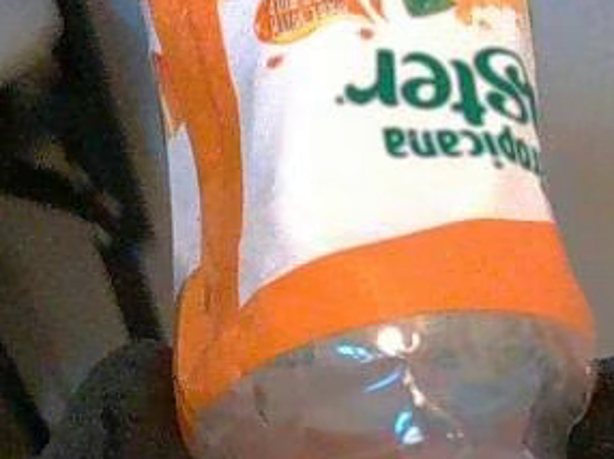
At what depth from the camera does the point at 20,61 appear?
1.559 feet

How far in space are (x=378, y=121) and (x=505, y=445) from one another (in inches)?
1.20

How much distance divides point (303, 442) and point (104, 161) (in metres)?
0.515

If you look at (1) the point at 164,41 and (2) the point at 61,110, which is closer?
(1) the point at 164,41

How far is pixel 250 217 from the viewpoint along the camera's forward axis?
0.260ft

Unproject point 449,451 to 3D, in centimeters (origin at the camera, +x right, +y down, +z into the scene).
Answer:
(1.1, 1.8, 6.8)

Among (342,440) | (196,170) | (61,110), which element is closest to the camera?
(342,440)

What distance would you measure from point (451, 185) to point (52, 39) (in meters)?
0.459

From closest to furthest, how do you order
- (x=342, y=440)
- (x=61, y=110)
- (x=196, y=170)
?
(x=342, y=440) → (x=196, y=170) → (x=61, y=110)

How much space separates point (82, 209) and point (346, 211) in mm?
533

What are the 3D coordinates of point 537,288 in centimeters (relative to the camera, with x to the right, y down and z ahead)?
(2.0, 0.5, 7.5)

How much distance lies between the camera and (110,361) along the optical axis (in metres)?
0.089

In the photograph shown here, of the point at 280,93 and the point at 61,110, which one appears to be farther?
the point at 61,110

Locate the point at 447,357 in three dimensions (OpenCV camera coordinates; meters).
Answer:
(0.011, 0.010, 0.070)

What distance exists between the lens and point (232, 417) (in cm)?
7.3

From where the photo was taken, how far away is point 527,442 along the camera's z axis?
0.073m

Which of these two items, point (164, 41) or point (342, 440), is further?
point (164, 41)

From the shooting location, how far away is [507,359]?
0.235 feet

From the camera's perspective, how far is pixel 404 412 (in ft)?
0.223

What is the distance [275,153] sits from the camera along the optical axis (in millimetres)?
80

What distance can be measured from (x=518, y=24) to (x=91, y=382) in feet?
0.193

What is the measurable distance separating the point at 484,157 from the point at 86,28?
1.506 ft

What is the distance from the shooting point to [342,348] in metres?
0.069
